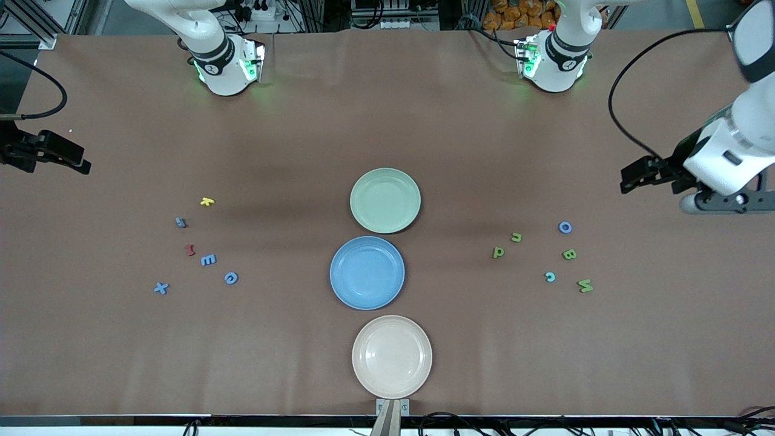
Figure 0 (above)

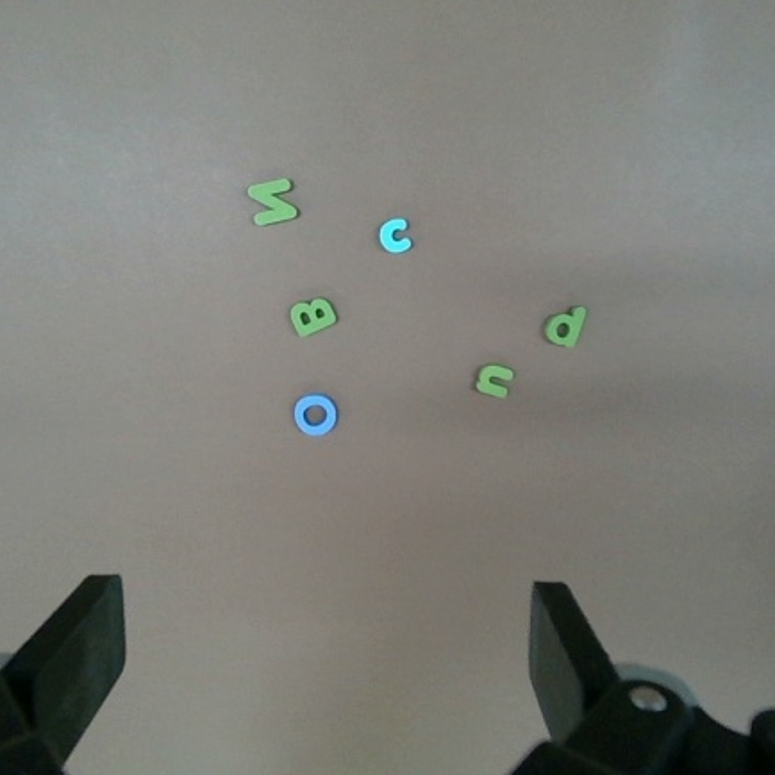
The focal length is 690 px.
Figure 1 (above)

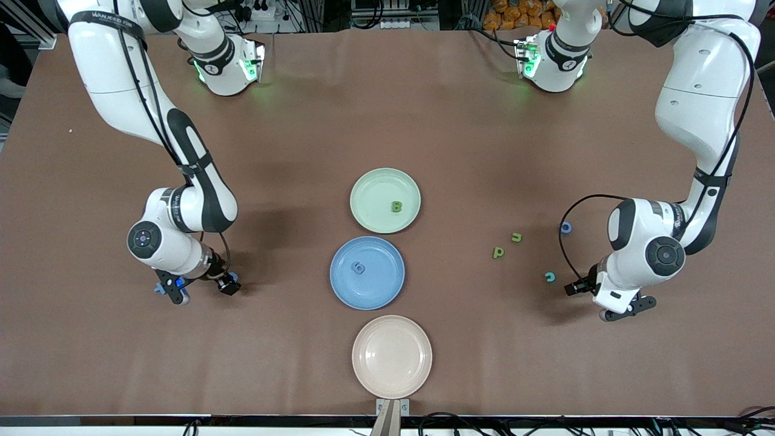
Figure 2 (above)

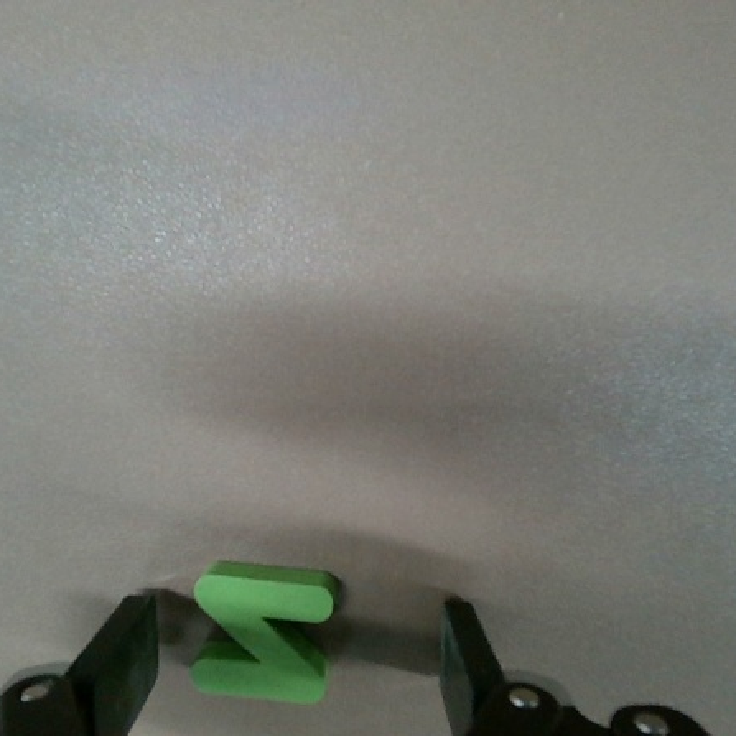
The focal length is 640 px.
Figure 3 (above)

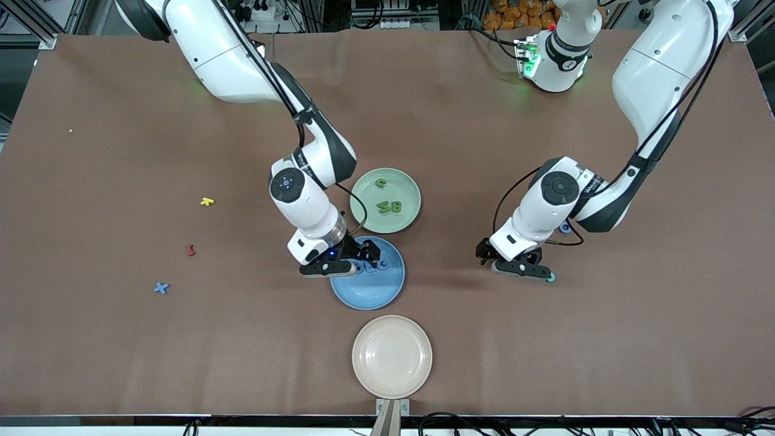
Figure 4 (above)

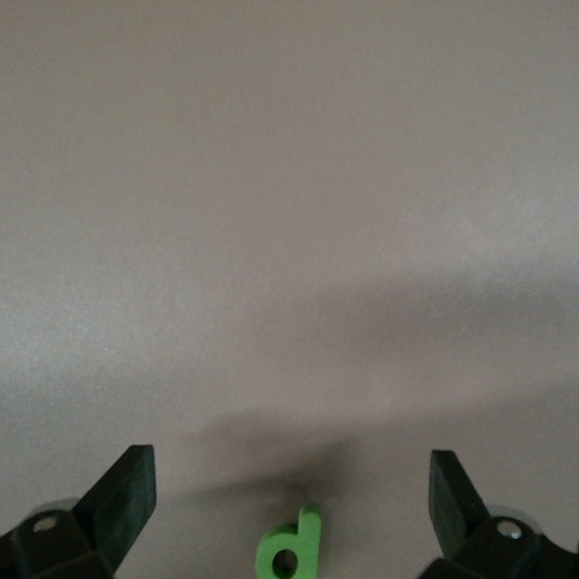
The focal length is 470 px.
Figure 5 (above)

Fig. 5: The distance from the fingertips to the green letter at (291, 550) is 2.0 in.
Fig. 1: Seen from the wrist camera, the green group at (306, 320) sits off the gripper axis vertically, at 2.2 in up.
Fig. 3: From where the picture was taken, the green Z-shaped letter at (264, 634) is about 5.7 in away.
